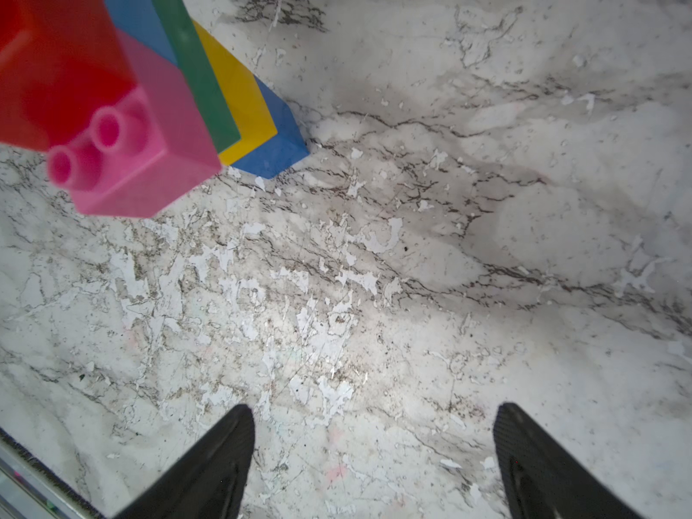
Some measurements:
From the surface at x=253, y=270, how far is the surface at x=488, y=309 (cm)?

14.8

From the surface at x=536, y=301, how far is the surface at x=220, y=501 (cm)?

16.1

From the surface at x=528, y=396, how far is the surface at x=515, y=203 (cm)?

10.1

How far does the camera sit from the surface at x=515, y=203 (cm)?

15.3

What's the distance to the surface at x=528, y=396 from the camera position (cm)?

15.7

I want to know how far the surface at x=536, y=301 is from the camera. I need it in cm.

15.3

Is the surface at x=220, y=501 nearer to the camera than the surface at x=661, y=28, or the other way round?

surface at x=220, y=501

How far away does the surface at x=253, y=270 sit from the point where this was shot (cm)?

19.8

